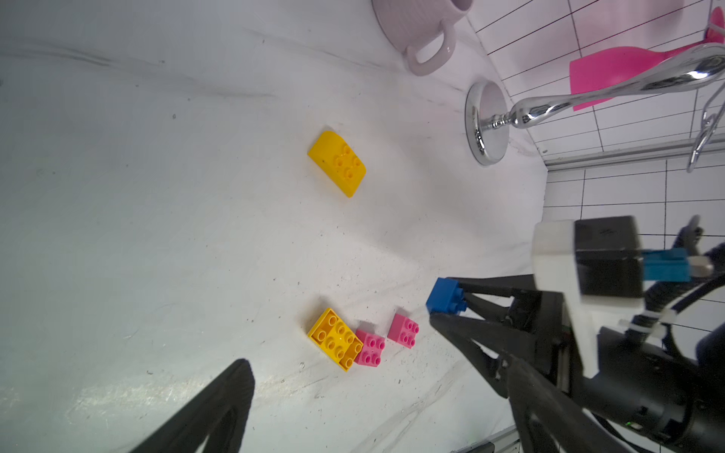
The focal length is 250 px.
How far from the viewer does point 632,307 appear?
0.422ft

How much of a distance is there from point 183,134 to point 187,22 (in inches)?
3.01

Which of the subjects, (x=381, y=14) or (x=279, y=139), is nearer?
(x=279, y=139)

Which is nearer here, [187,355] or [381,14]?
[187,355]

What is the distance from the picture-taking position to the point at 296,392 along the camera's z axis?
255 millimetres

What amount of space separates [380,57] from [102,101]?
0.27 metres

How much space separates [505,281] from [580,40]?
1.601 feet

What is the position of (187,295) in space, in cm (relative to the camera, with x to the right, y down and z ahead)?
(-14.2, 4.8, 19.1)

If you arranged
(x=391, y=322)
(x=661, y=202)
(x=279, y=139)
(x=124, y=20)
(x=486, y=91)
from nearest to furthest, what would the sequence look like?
(x=124, y=20), (x=279, y=139), (x=391, y=322), (x=486, y=91), (x=661, y=202)

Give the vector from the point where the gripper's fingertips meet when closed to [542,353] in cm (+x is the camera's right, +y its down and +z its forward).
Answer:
(11.4, 3.0, 7.9)

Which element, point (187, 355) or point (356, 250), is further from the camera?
point (356, 250)

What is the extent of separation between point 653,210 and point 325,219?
831 millimetres

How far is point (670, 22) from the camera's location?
1.279 ft

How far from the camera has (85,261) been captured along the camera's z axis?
0.16 meters

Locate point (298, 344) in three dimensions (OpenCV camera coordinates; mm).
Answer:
(-77, 110, 256)

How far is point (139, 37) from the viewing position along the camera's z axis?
169mm

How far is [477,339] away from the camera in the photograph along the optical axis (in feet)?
0.64

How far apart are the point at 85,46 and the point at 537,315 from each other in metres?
0.35

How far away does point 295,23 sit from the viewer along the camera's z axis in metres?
0.24

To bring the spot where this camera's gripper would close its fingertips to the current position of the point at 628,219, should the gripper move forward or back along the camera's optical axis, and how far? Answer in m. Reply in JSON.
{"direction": "forward", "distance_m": 0.039}

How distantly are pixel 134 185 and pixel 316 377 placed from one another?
22.5 centimetres

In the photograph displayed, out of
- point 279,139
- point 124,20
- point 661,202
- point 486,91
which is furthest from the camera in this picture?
point 661,202

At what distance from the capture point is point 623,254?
0.12m

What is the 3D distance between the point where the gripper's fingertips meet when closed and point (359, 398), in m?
0.26

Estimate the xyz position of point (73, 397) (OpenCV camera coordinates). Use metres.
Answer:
(-0.183, 0.096, 0.155)

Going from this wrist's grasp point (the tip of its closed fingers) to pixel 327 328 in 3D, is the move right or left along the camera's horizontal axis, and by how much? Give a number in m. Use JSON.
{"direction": "left", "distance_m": 0.048}

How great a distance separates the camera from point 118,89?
16.4 cm
